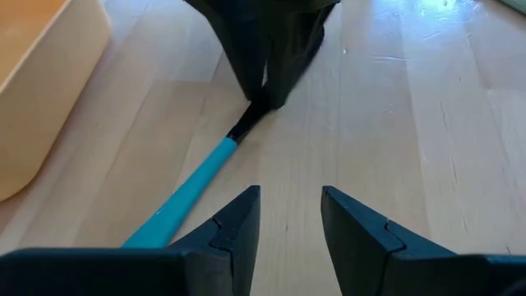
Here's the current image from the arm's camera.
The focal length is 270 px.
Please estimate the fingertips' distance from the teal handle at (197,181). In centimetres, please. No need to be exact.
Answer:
Approximately 7 centimetres.
